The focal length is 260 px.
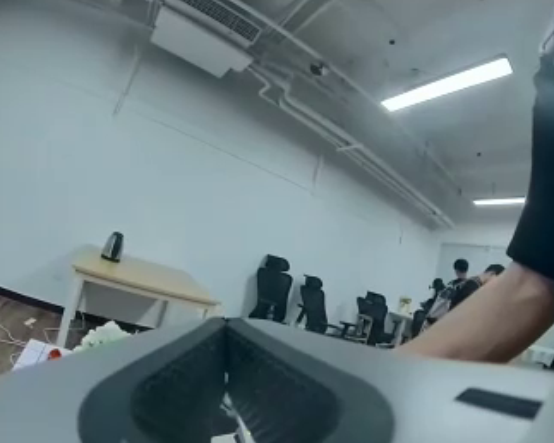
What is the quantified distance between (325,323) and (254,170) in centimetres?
206.4

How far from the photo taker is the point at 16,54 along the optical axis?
1388 millimetres

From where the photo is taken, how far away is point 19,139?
5.087ft

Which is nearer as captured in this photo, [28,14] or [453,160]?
[28,14]

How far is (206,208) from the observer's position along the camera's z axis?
270.4cm

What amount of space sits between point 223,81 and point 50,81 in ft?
6.277

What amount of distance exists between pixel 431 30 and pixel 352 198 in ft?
8.238

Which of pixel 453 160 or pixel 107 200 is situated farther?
pixel 453 160

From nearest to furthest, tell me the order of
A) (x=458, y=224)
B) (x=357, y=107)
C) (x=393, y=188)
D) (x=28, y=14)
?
(x=28, y=14), (x=357, y=107), (x=393, y=188), (x=458, y=224)

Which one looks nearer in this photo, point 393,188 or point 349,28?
point 349,28

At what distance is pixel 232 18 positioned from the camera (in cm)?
182.9

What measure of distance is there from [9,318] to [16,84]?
2151 mm

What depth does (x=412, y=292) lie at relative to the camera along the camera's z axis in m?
5.402

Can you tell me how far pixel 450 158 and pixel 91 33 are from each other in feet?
19.590

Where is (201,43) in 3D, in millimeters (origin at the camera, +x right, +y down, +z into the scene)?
(-649, -1677, 2032)

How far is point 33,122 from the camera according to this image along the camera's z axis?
63.41 inches

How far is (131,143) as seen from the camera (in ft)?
7.206

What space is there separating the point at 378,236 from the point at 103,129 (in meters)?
4.367

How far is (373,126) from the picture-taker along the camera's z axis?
3.908 metres

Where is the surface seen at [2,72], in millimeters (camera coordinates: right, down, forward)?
(-2529, -1388, 1339)

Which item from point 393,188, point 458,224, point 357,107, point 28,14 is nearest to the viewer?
point 28,14

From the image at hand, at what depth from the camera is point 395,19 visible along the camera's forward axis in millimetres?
2177

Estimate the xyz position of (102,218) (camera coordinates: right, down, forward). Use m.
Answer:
(-1.630, 0.005, 2.082)
